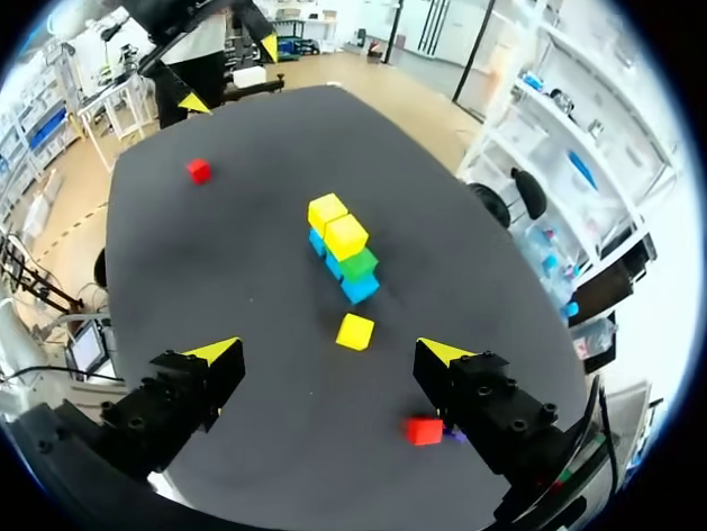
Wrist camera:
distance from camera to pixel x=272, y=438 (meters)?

0.198 meters

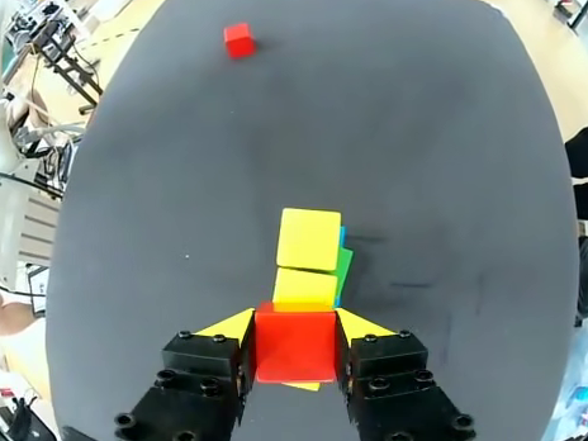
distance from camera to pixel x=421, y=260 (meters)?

0.212 meters

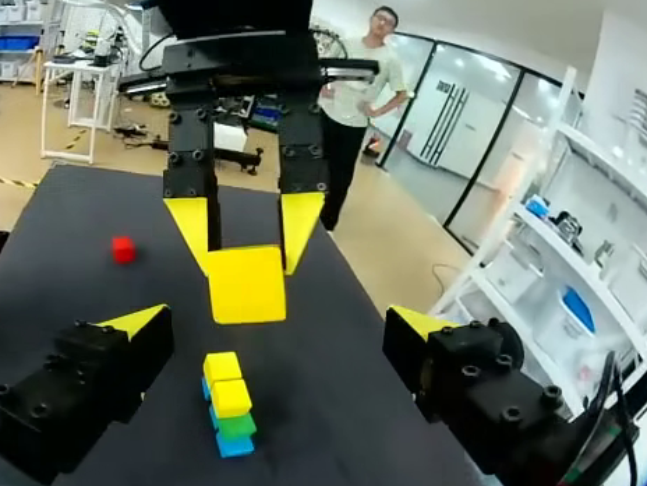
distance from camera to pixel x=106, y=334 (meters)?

0.064 meters

